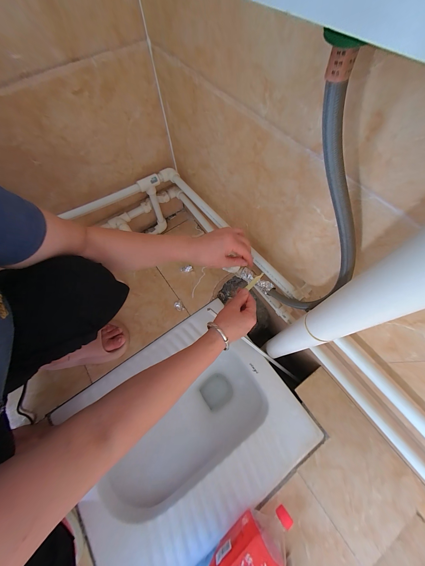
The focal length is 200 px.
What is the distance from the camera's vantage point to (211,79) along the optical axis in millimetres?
296

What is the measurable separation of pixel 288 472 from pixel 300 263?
44.5 centimetres

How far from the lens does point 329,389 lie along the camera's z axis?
489 mm

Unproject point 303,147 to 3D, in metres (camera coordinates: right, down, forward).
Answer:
(0.106, -0.158, 0.234)

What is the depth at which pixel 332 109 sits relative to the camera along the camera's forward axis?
0.142 meters

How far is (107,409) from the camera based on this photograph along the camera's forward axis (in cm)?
25.7

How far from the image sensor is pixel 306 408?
0.481 m

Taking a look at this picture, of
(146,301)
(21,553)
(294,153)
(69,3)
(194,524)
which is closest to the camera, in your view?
(21,553)

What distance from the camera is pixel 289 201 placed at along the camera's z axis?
299 millimetres

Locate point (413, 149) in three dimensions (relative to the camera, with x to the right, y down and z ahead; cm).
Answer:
(16.2, -10.8, 16.1)

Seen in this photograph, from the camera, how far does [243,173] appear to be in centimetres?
35.4

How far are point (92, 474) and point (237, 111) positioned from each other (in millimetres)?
476

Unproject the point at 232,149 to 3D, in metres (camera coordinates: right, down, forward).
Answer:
(0.034, -0.228, 0.340)

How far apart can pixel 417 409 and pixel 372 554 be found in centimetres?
34.8

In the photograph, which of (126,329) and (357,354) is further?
(126,329)

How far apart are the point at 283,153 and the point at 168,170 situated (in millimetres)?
389

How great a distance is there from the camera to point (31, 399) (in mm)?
513

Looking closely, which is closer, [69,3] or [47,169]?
[69,3]

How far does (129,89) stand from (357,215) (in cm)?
50.2

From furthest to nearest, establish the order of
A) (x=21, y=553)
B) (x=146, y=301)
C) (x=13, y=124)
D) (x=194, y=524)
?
(x=146, y=301)
(x=194, y=524)
(x=13, y=124)
(x=21, y=553)

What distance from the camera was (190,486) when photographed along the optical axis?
0.439 metres

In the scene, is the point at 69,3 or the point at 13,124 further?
the point at 13,124

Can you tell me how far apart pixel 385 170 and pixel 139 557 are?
2.403ft
